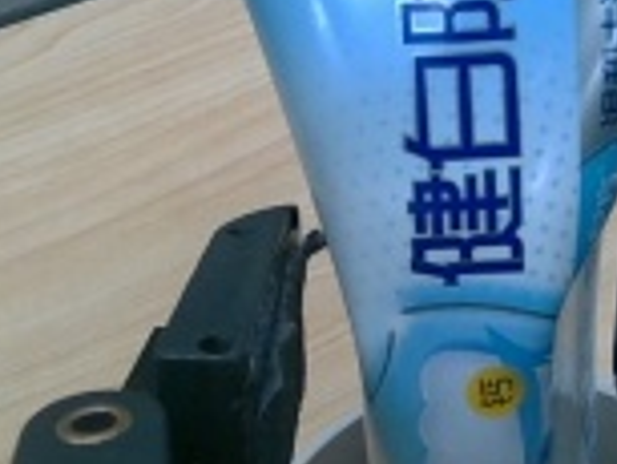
**Question:** What's the straight distance from the surface at 514,296 over to the surface at 316,316?
**Answer:** approx. 19.8 cm

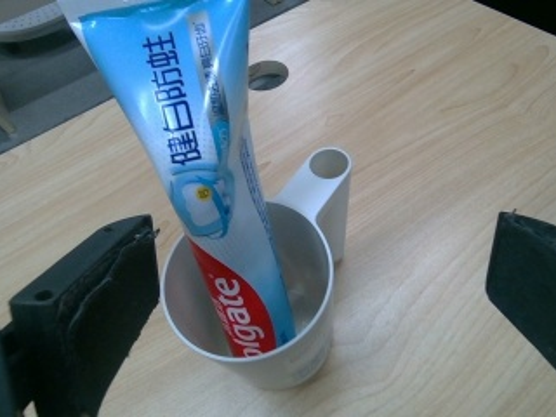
**Question:** What's the straight distance from the surface at 171,172 over to the pale wooden table @ 452,105?
**Answer:** approx. 29.3 cm

